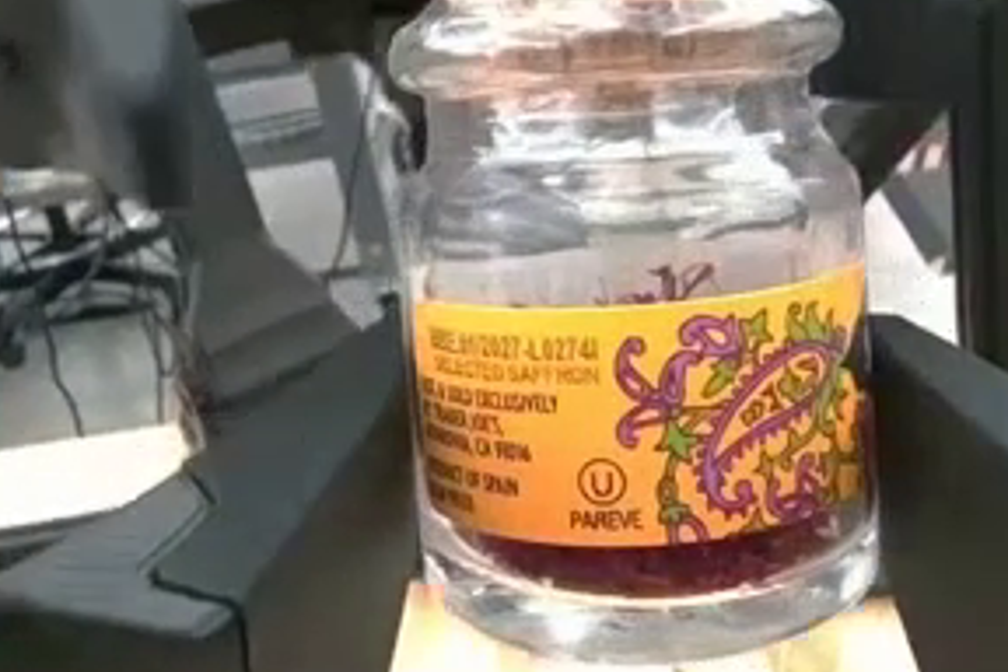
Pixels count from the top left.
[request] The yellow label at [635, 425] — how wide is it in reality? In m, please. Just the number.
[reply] 0.018
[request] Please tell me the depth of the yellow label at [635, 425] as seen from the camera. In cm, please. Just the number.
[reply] 8.2
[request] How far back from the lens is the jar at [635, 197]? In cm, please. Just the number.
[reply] 8.3
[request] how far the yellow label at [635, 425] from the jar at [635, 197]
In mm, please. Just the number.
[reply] 16
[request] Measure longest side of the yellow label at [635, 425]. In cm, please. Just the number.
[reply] 3.5
